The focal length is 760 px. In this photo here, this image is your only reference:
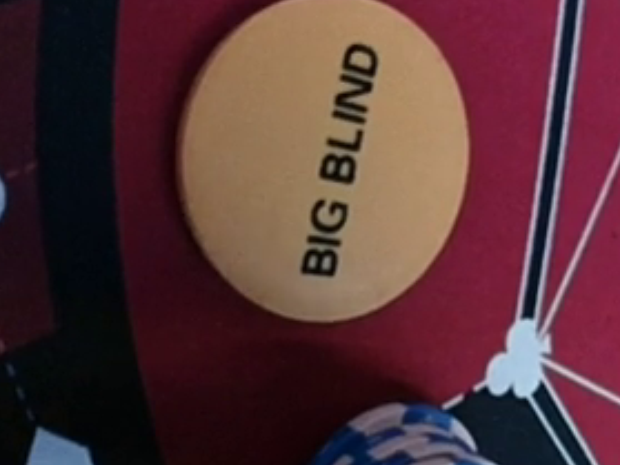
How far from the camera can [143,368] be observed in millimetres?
104

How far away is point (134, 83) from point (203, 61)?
1.0cm

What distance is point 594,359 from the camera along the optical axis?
153 millimetres

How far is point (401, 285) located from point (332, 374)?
1.8 cm

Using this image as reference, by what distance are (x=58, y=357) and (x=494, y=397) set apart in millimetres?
82

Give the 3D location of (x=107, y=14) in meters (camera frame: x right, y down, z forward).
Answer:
(-0.027, -0.028, 0.094)

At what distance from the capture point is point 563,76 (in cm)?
13.6

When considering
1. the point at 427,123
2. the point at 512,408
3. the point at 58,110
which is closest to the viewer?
the point at 58,110

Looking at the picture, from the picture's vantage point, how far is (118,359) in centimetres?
10.2

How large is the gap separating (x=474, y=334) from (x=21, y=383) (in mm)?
79

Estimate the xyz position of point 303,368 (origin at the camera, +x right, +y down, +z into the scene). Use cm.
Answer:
(-0.1, 2.1, 11.7)

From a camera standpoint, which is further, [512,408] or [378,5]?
[512,408]

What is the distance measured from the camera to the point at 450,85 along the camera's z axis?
4.64 inches

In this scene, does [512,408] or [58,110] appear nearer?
[58,110]

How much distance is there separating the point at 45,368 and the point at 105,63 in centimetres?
4.1

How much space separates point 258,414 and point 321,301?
0.80 inches

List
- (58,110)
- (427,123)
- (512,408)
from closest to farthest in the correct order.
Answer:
(58,110) < (427,123) < (512,408)

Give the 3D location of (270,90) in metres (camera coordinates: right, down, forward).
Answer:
(-0.006, -0.020, 0.103)

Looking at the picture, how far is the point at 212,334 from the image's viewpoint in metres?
0.109

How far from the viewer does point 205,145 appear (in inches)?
3.95

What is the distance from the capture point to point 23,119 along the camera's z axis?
0.091 meters

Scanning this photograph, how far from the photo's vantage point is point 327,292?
11.3 centimetres

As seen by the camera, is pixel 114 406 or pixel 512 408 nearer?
pixel 114 406
